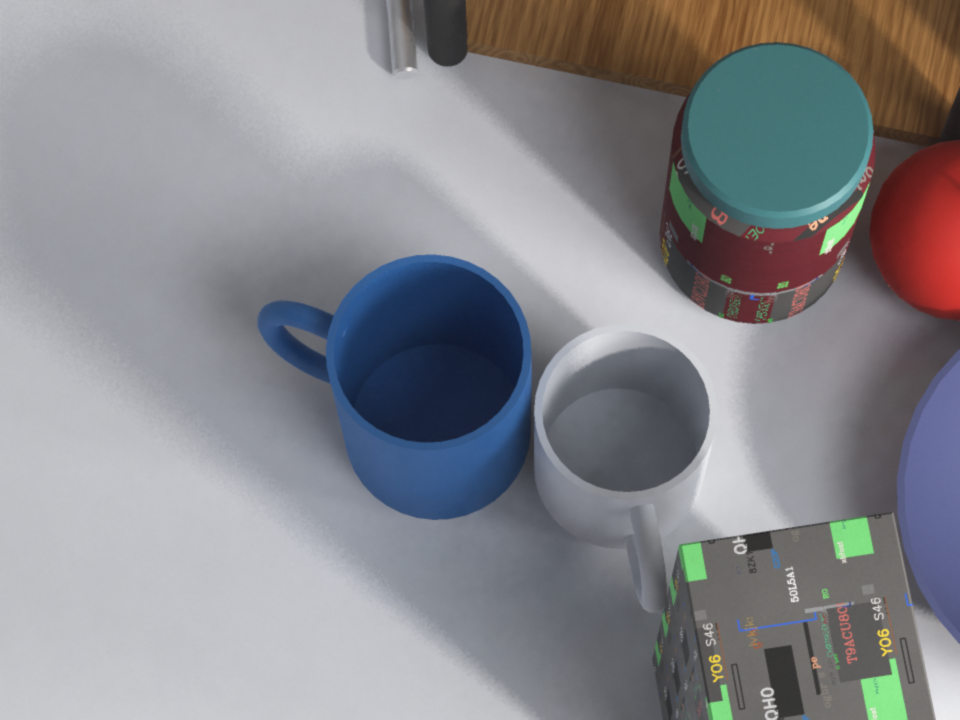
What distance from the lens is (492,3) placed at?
1.154 m

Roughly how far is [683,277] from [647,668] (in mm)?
163

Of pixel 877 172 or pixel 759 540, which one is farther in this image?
pixel 877 172

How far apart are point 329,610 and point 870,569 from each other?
28.1 centimetres

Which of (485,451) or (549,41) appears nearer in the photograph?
(485,451)

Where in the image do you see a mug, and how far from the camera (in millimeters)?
(422, 381), 1110 millimeters

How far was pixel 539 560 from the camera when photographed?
1.091 m

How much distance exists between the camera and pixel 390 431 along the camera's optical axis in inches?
43.47

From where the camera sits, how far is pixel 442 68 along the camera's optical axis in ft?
3.798

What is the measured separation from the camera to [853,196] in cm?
102.1

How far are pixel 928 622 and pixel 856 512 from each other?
5.4 centimetres

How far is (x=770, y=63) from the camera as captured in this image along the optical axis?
102.0cm

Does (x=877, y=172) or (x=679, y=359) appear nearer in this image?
(x=679, y=359)

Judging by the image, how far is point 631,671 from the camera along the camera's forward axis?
1076 mm

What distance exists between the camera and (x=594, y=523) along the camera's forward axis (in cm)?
105.8

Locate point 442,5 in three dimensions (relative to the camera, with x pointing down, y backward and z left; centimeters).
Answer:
(-14.7, -109.8, 1.6)

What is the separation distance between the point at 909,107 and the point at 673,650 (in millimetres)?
293

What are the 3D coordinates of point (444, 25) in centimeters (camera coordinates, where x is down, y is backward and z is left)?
(-14.1, -111.7, 1.5)
